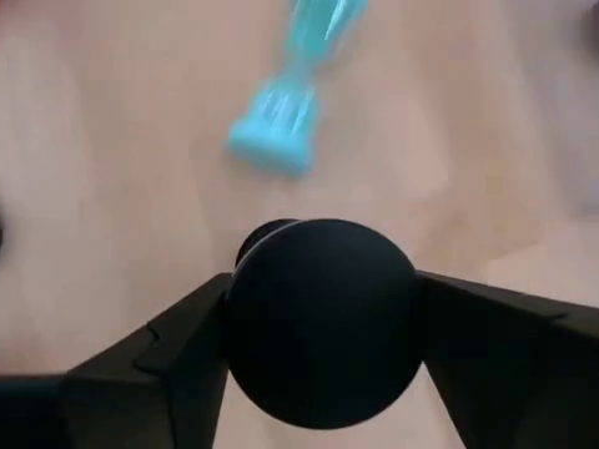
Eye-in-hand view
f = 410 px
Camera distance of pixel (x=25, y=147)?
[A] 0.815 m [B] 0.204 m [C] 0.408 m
B
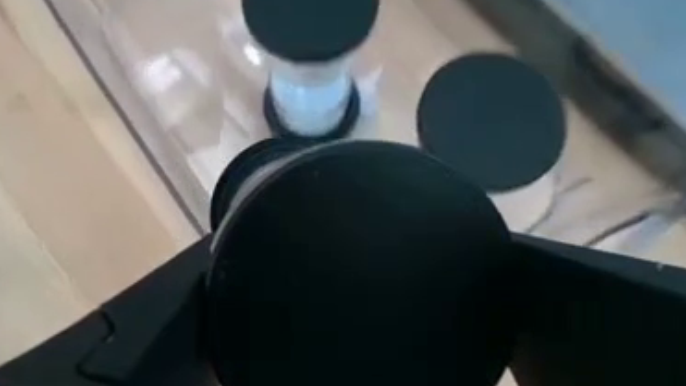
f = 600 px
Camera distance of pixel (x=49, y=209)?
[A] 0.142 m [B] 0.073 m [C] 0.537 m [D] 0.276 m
D
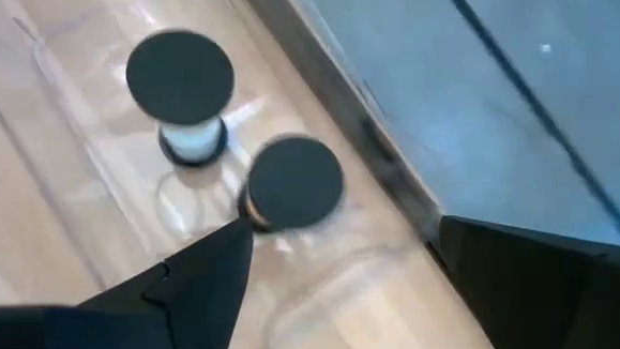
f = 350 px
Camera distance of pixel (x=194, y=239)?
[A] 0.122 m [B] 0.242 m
B
